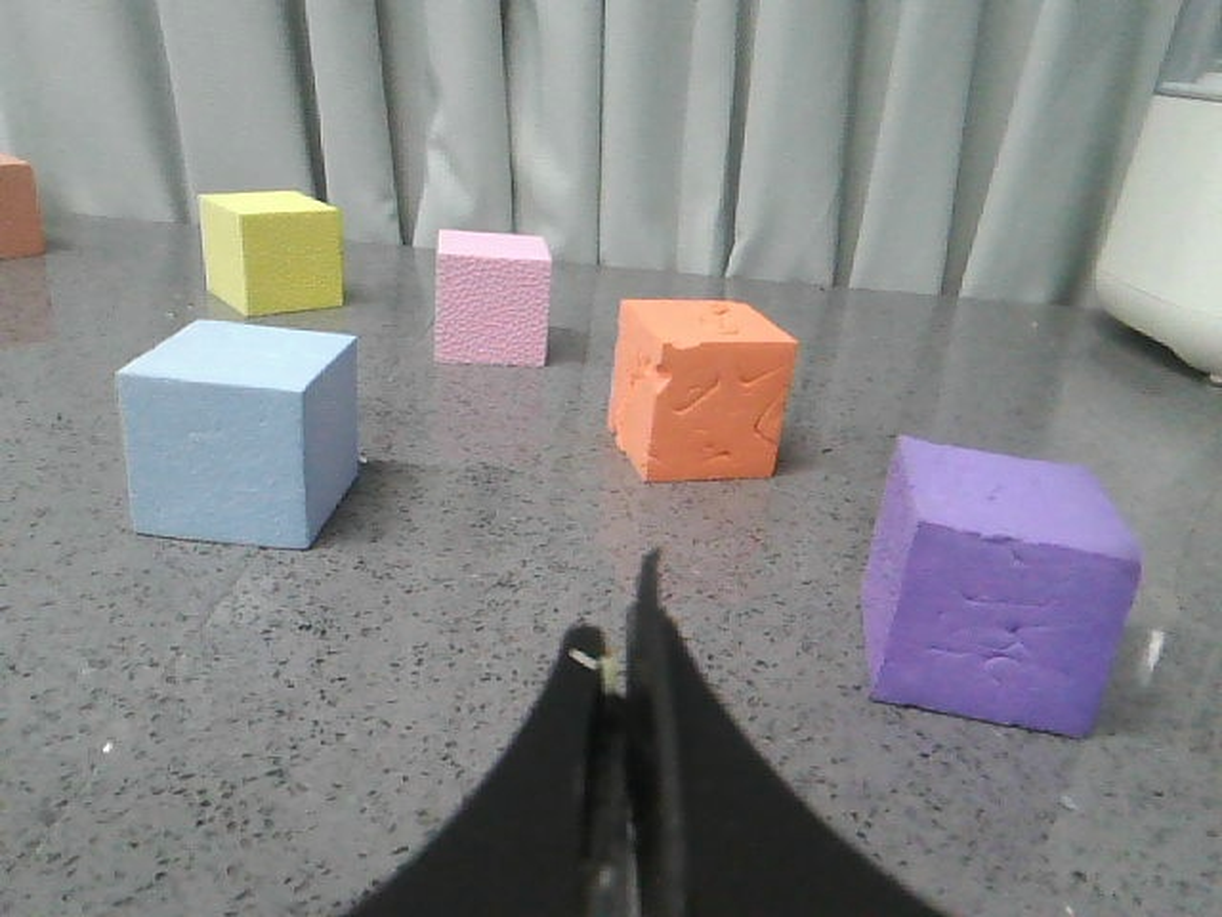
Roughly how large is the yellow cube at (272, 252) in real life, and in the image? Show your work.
Real size ≈ 8.4 cm
Edges: (203, 255), (340, 250)
Apparent size = √((340 − 203)² + (255 − 250)²) = 137 px
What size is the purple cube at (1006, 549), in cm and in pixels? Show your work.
Real size ≈ 8.0 cm
Edges: (975, 716), (1024, 459)
Apparent size = √((1024 − 975)² + (716 − 459)²) = 262 px
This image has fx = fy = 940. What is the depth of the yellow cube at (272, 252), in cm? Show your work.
Depth = focal length × real size ÷ apparent size = 940 × 8.4 ÷ 137 = 57.6 cm
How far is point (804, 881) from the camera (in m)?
0.064
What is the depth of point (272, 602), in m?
0.293
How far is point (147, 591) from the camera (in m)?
0.293
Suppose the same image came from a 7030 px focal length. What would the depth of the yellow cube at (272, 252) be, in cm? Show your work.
Depth = focal length × real size ÷ apparent size = 7030 × 8.4 ÷ 137 = 431.0 cm
